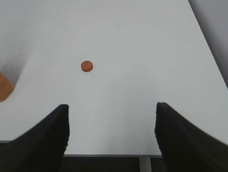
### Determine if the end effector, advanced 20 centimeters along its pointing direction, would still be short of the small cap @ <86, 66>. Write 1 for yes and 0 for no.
1

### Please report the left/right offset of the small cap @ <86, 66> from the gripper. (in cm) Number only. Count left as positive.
6

